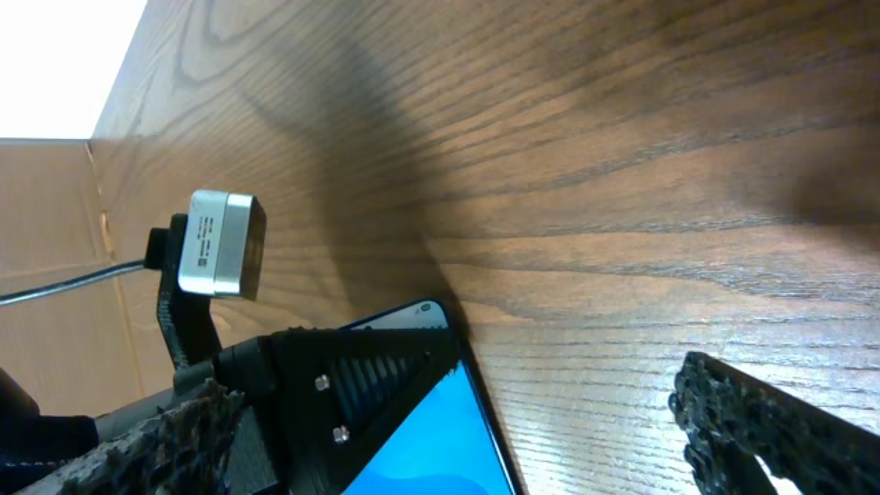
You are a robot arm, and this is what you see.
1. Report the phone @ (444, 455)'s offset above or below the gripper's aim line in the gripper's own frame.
It's 4.0 inches down in the gripper's frame.
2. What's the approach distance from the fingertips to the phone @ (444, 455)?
Estimated 3.0 inches.
